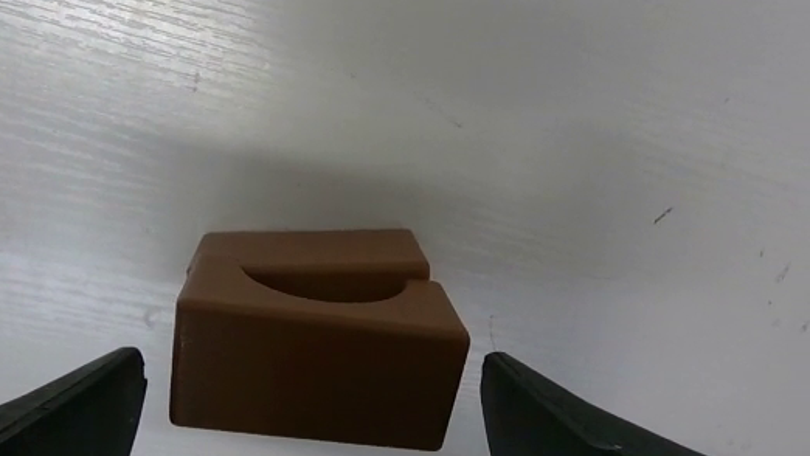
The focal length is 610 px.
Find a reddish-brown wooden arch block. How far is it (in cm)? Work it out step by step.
Location: (325, 335)
Edge pixels: (175, 318), (467, 345)
Apparent size = sqrt((467 - 175)^2 + (345 - 318)^2) = 293 px
True size: about 5.9 cm
Depth = focal length * true size / apparent size = 610 * 5.9 / 293 = 12.3 cm
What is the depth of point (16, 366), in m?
0.187
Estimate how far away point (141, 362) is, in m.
0.150
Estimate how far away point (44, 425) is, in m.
0.099
